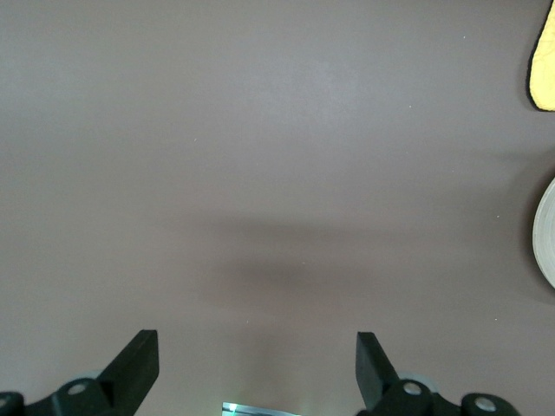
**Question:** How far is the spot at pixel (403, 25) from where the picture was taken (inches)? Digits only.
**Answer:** 20.7

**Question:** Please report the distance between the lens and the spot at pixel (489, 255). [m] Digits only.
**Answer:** 0.584

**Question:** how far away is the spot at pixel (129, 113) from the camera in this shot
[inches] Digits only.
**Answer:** 23.6

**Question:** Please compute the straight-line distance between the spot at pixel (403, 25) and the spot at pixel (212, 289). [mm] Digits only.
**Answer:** 565

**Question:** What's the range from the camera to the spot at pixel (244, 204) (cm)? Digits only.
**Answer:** 61.0

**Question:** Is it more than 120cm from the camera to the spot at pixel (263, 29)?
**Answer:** nope

